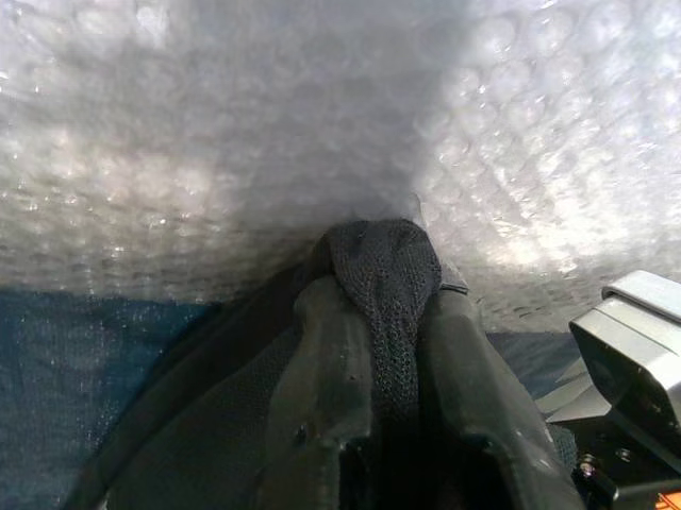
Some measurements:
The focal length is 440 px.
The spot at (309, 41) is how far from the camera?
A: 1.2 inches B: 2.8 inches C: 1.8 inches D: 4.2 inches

B

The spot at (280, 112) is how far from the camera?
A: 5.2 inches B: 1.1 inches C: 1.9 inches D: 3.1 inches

D

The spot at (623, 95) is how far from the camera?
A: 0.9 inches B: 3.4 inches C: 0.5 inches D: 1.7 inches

B

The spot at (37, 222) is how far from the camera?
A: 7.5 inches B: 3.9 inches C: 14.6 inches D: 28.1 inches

B

